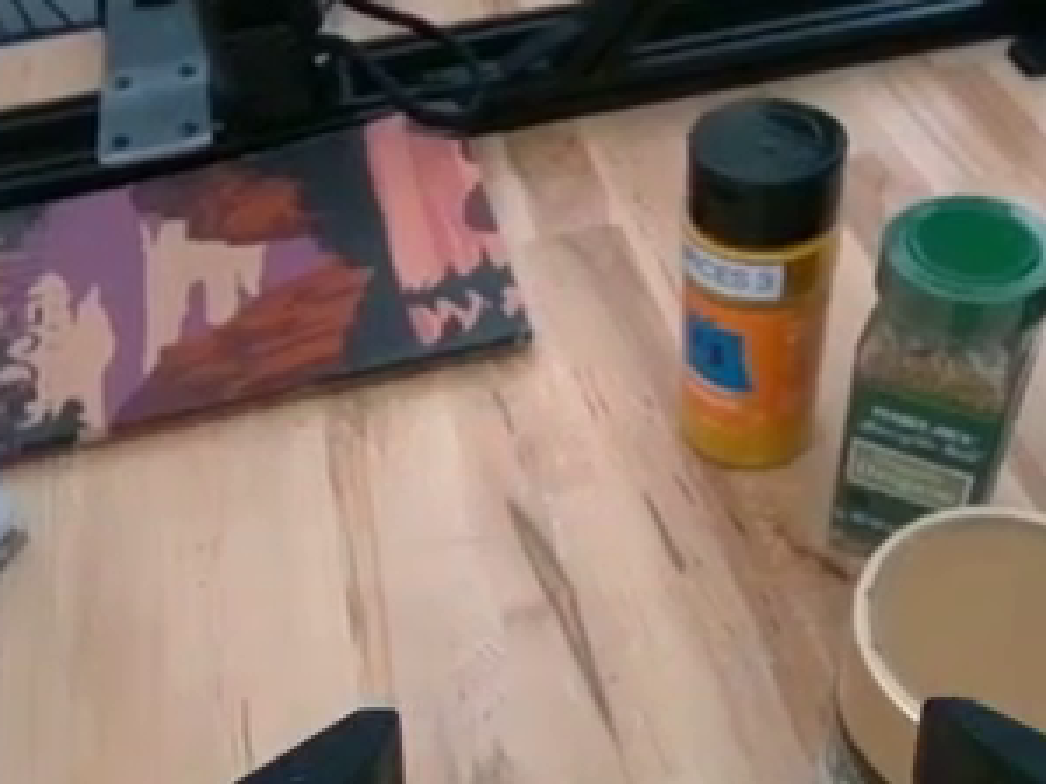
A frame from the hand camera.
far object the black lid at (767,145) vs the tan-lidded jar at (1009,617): black lid
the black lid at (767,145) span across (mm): 40
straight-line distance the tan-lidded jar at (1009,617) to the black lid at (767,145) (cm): 16
